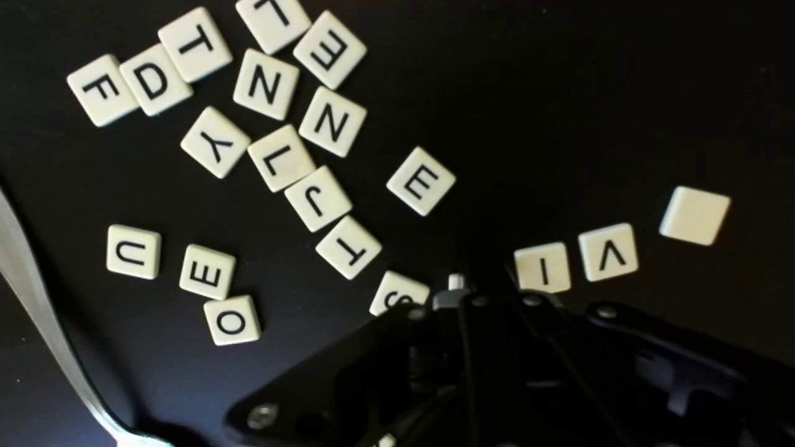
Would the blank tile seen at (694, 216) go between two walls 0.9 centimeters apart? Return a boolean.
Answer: False
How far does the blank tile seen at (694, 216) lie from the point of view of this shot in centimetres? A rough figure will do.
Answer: About 17 centimeters
